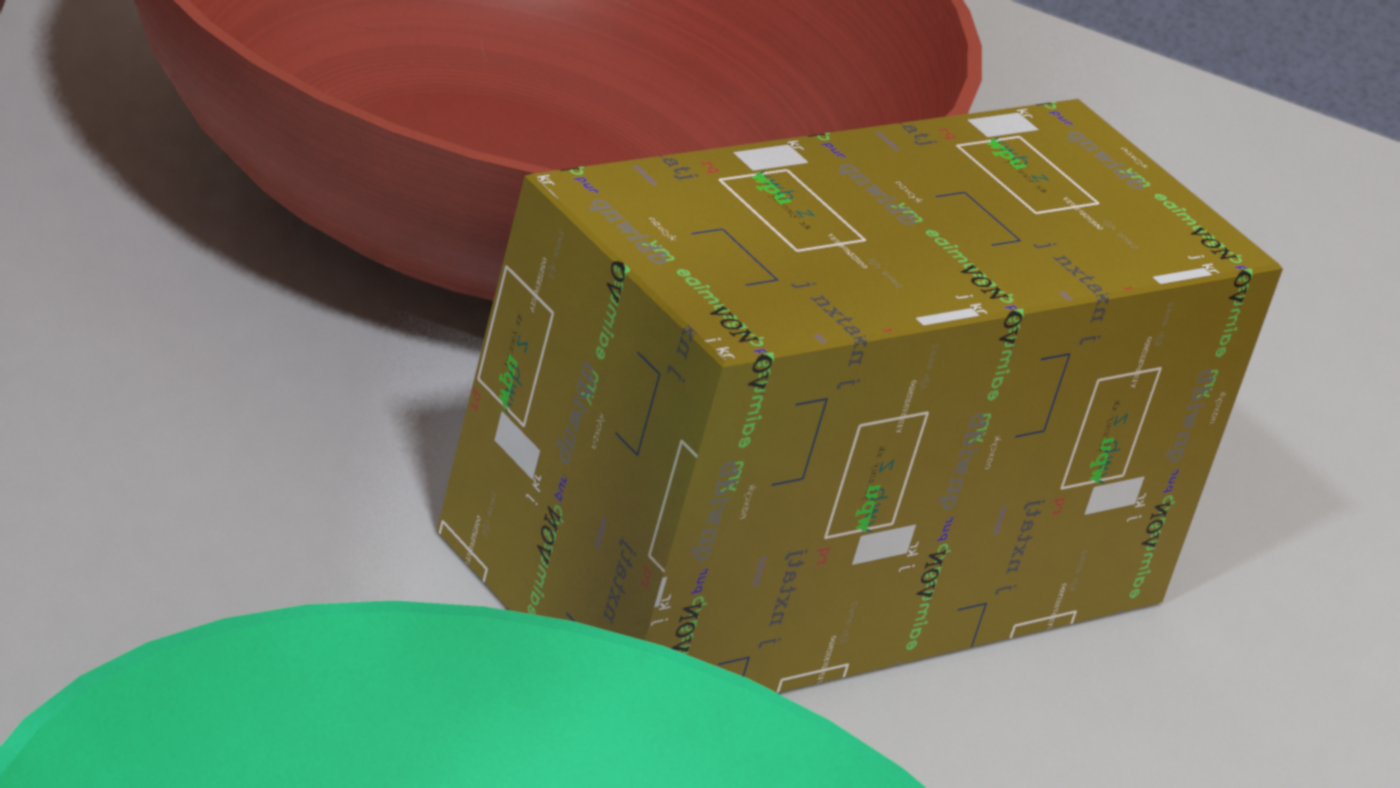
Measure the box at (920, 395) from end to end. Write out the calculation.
Real span: about 14.7 cm
Endpoints: (454, 460), (1253, 350)
Span in pixels = sqrt((1253 - 454)^2 + (460 - 350)^2) = 807 px
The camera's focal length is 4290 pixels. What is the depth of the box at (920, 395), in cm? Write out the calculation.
Depth = focal length * real span / span in pixels = 4290 * 14.7 / 807 = 78.1 cm
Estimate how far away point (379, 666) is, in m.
0.690
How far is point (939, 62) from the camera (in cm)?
87.6
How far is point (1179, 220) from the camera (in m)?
0.777
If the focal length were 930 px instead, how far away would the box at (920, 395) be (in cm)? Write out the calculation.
Depth = focal length * real span / span in pixels = 930 * 14.7 / 807 = 16.9 cm
